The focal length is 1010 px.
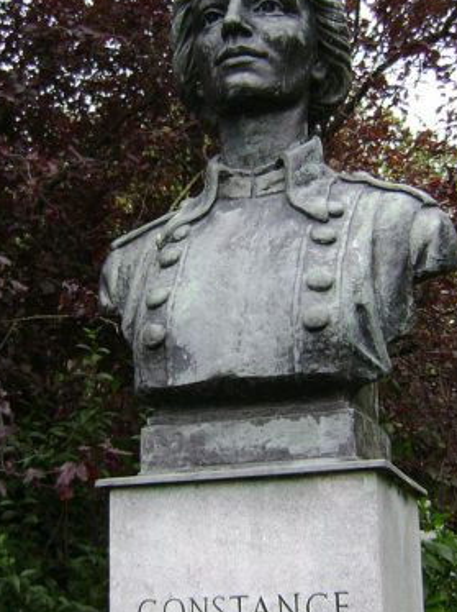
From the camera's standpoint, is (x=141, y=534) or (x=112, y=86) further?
(x=112, y=86)

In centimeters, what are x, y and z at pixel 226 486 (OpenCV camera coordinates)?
(-1, 54, 304)

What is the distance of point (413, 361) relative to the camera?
243 inches

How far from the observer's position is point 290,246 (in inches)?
134

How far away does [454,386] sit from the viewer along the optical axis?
20.5 feet

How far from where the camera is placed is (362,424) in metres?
3.20

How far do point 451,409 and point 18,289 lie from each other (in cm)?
282

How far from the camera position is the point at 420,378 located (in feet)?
20.3

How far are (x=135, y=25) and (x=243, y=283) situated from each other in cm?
317

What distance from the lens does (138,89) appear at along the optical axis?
6.30 metres

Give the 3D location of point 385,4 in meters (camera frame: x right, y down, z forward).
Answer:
(0.90, -1.72, 5.95)

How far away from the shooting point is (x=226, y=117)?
12.3ft

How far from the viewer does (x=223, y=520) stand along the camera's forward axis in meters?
3.03

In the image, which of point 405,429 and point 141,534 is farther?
point 405,429

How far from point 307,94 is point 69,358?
256cm

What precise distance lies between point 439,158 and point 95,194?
10.4 feet

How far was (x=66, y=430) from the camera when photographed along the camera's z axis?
5.51 m

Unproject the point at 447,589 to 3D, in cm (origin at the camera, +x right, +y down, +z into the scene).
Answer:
(136, 175, 613)

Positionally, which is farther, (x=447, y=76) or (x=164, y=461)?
(x=447, y=76)

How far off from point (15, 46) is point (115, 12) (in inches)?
24.0

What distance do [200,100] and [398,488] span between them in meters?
1.74
